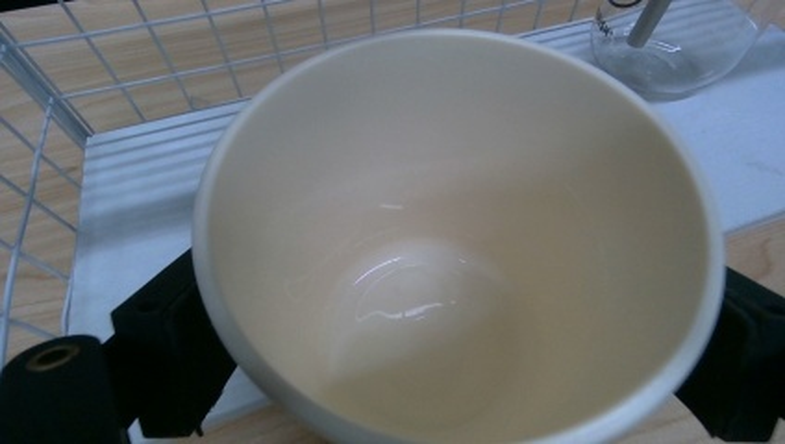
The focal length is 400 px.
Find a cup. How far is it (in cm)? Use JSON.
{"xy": [454, 250], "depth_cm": 12.5}
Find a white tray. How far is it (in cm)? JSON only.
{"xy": [130, 198], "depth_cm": 17.8}
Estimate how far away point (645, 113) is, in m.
0.078
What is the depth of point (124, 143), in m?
0.196
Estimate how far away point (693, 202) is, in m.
0.069
